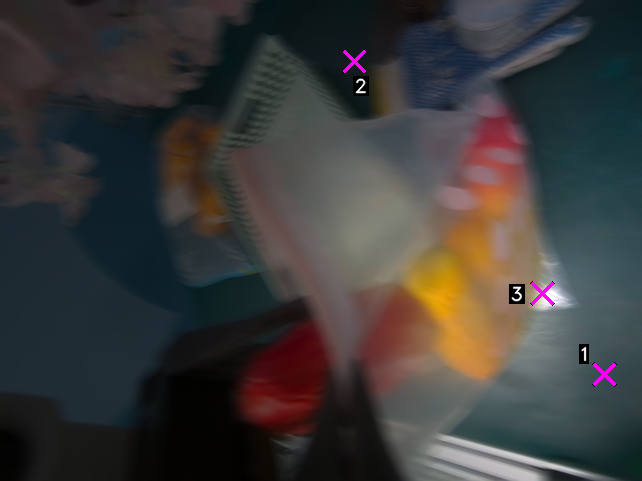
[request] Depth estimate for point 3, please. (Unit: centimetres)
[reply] 29.0
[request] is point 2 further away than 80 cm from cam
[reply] Nope
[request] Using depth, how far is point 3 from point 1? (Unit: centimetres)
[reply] 9.8
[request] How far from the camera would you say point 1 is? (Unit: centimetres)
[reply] 27.7
